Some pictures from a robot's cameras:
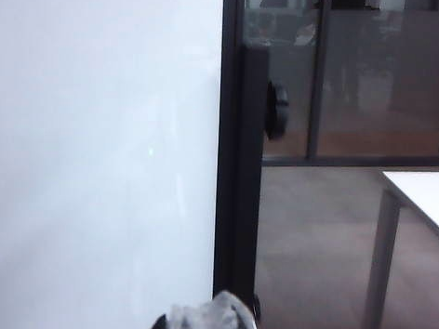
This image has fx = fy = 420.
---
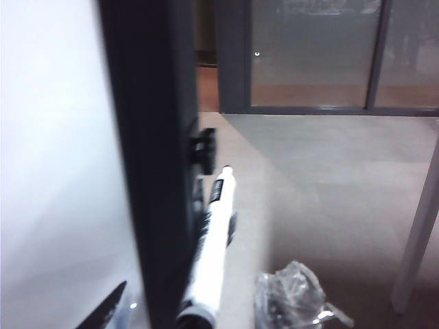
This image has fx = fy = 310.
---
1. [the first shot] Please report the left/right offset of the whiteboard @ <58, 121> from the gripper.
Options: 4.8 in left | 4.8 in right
4.8 in left
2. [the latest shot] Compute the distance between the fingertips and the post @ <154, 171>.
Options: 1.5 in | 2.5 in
2.5 in
